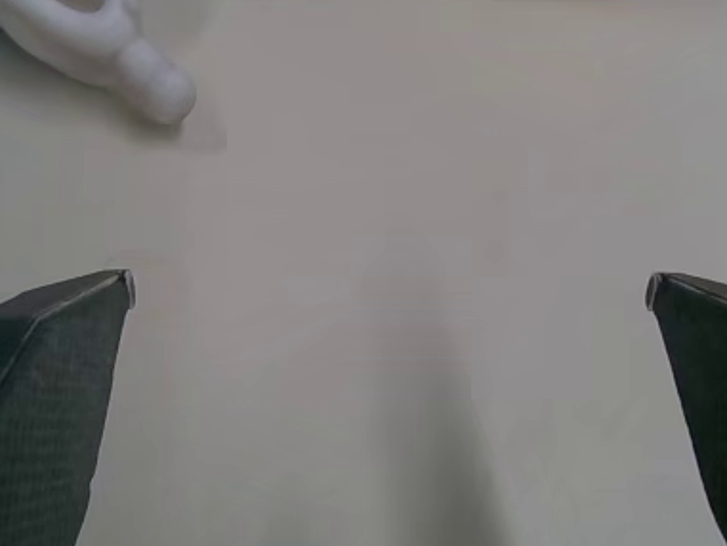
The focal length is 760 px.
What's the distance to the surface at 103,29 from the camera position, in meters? 0.173
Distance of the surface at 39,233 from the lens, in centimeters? 16.1
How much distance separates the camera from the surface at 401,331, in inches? 6.2
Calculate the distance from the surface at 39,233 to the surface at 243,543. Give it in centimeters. 8.1
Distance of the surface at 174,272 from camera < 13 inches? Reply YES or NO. YES
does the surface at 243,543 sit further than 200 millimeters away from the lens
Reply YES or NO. NO
